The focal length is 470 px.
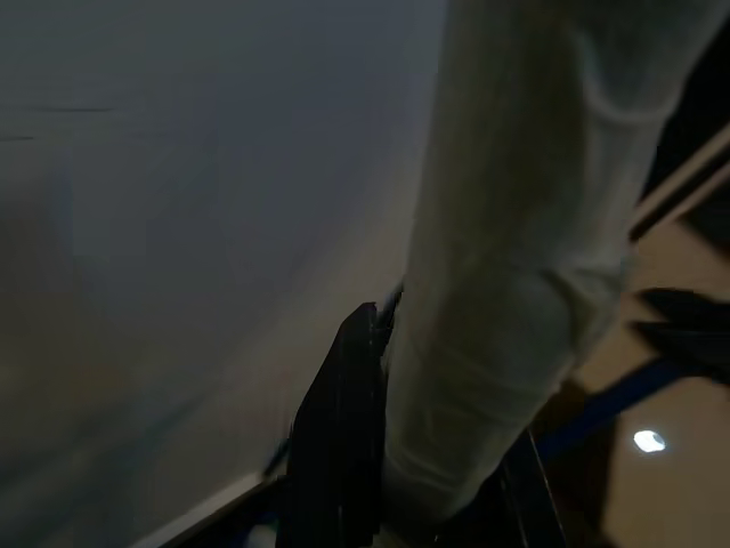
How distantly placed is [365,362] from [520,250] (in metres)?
0.034

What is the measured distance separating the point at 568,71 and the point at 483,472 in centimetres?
4.8

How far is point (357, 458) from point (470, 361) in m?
0.021

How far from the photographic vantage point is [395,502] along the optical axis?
0.063 metres

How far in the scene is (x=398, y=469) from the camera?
0.061 m

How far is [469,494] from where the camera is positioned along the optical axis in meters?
0.063

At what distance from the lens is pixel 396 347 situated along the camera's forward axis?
0.200 ft

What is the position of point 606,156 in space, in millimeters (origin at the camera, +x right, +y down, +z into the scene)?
(23, -11, 45)

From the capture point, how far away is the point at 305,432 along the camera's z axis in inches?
2.59

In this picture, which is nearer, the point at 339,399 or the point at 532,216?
the point at 532,216

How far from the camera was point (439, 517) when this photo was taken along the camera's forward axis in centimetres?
6.3

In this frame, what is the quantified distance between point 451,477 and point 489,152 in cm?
4.1

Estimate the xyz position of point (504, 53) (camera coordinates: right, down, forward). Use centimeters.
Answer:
(1.2, -2.0, 4.3)

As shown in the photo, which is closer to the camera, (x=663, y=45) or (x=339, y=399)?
(x=663, y=45)

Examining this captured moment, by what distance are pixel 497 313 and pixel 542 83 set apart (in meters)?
0.026

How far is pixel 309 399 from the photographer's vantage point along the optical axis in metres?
0.070

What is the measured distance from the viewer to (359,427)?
66 millimetres

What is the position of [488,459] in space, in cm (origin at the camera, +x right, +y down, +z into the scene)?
(1.5, 2.4, 5.9)

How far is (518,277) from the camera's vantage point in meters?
0.052

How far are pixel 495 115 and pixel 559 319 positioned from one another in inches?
1.00

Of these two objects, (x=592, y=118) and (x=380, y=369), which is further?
(x=380, y=369)
